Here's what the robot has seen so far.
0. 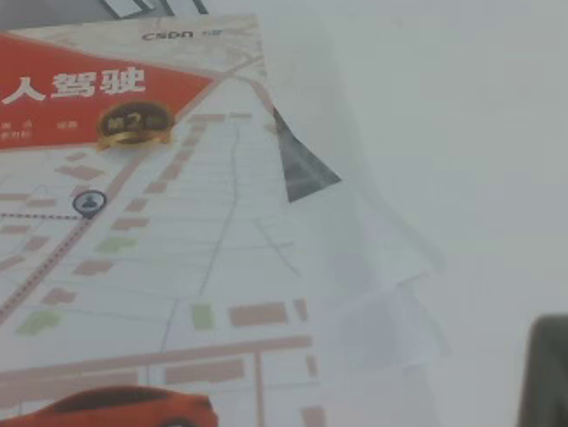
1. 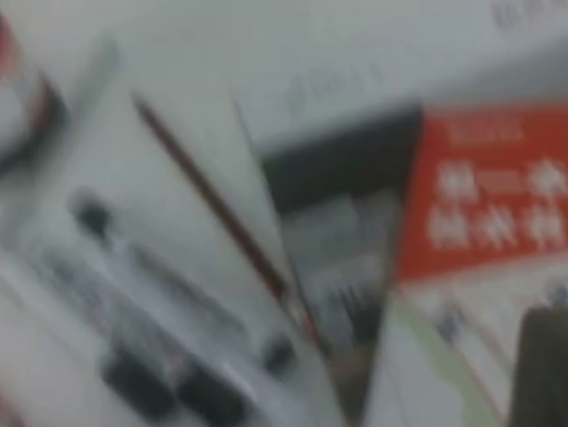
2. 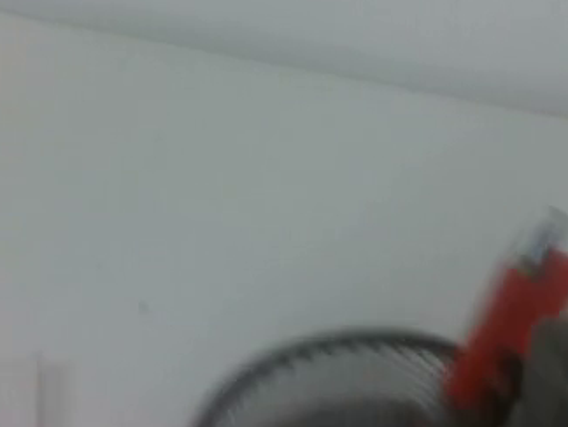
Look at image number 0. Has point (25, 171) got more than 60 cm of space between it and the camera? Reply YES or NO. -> NO.
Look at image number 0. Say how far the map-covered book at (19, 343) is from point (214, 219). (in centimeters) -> Approximately 7.1 cm.
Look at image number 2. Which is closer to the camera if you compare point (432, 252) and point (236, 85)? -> It looks like point (432, 252) is nearer.
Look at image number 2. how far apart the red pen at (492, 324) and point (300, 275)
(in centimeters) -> Roughly 23.0 cm in a straight line.
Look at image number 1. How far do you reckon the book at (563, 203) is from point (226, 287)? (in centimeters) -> The distance is about 14.3 cm.
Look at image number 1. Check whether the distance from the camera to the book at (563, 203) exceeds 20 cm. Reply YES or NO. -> YES.
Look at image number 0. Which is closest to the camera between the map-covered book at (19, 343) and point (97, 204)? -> The map-covered book at (19, 343), I think.
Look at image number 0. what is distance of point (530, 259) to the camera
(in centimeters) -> Depth: 32.1 cm.
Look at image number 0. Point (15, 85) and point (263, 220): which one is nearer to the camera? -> It looks like point (263, 220) is nearer.
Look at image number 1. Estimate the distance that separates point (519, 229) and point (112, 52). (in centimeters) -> That's roughly 27.2 cm.
